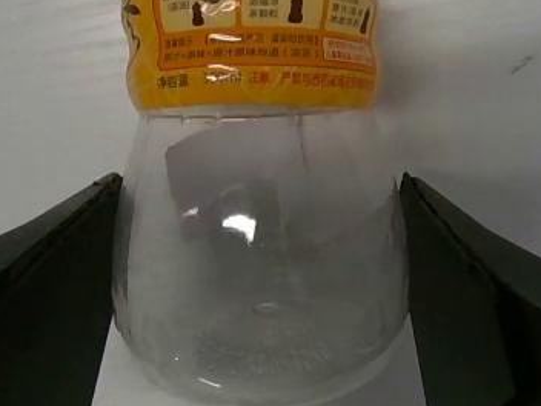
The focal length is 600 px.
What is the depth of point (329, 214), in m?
0.12
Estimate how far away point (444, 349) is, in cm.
10.4
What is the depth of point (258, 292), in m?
0.12
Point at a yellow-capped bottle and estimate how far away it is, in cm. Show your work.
Pixel: (262, 269)
Opposite edges: (128, 76), (377, 76)
Apparent size = 377 - 128 = 249 px
Actual size ~ 5.0 cm
Distance = focal length * actual size / apparent size = 600 * 5.0 / 249 = 12.0 cm
